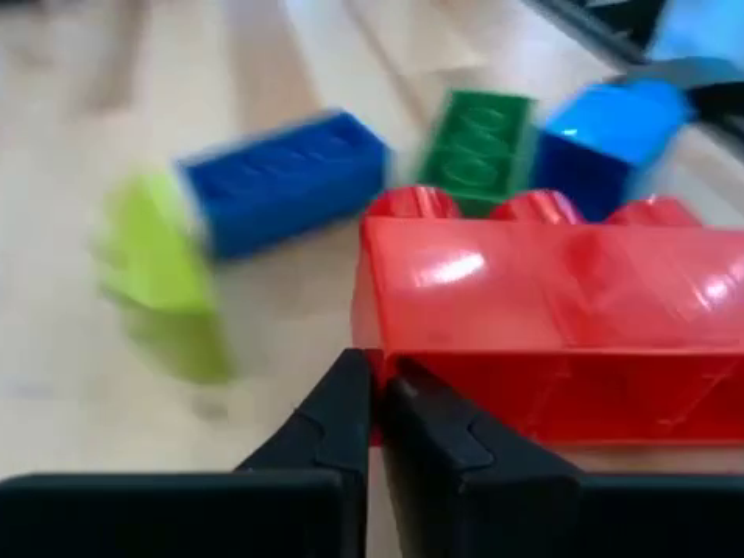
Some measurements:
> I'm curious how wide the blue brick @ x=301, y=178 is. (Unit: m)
It's about 0.033 metres across.
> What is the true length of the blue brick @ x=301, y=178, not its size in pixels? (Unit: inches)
around 2.4 inches
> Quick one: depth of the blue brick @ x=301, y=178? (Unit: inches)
The depth is 6.1 inches.
